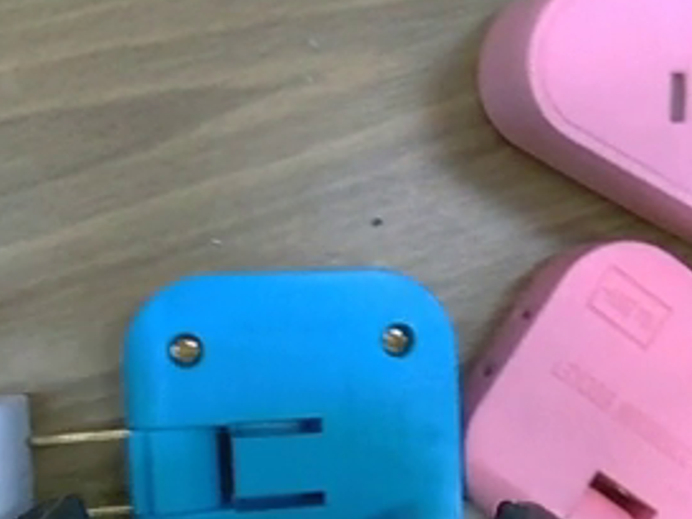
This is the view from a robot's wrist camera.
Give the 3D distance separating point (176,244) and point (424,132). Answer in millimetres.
My estimate is 50mm.
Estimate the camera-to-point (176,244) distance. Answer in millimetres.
178mm, roughly.
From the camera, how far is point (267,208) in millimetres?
Somewhere near 182mm.
